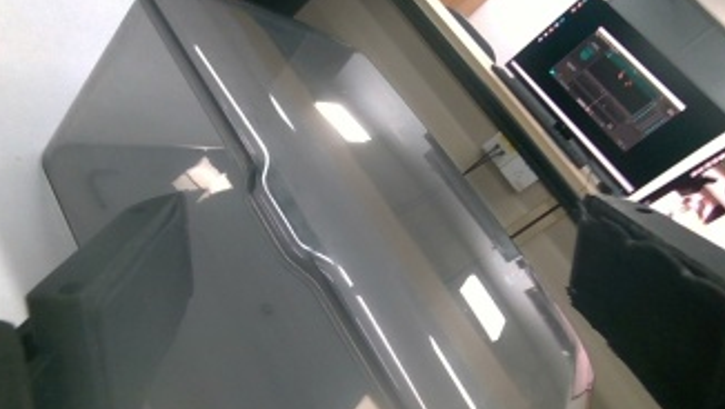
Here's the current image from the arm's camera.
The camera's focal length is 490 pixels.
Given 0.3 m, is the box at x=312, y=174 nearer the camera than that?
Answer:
Yes
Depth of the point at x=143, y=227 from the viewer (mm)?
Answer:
76 mm
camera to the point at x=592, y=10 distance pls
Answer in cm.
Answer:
157.8 cm
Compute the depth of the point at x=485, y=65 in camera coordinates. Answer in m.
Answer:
1.548 m
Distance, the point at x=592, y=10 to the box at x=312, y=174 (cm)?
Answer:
172.4 cm
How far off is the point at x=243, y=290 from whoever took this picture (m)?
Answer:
0.154 m
